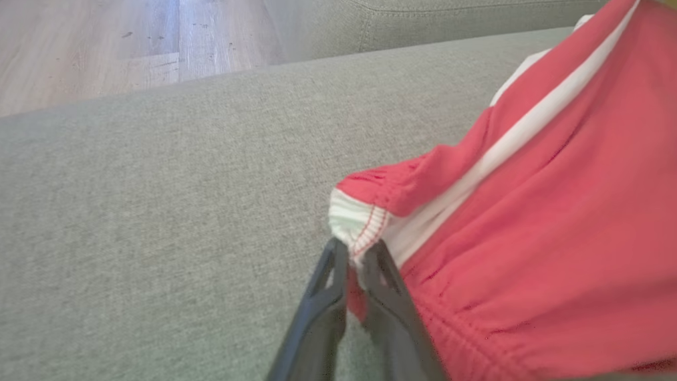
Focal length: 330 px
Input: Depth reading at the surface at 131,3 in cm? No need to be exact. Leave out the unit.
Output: 115
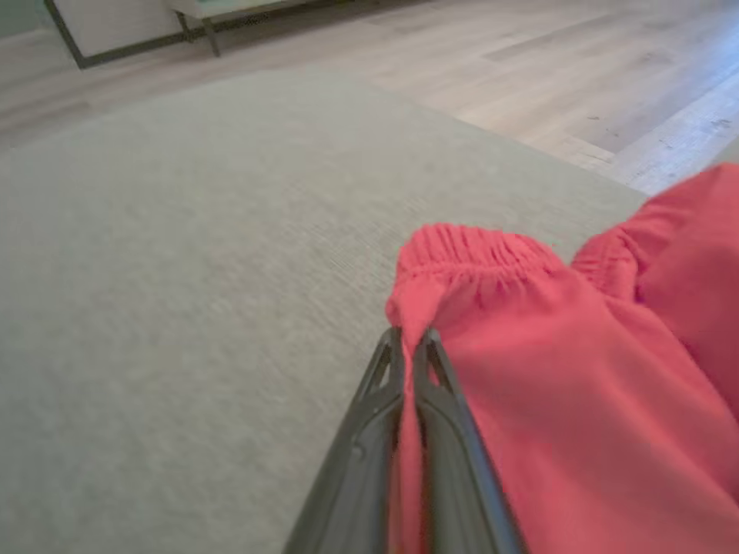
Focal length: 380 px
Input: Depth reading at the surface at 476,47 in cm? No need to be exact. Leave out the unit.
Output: 155
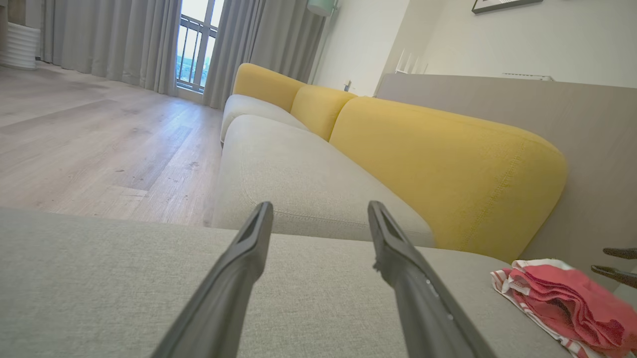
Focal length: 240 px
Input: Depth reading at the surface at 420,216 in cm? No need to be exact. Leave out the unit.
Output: 75
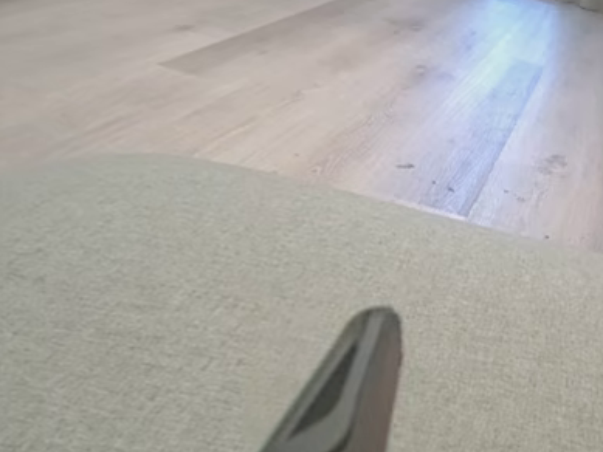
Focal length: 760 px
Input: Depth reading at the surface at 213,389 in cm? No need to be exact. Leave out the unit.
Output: 27
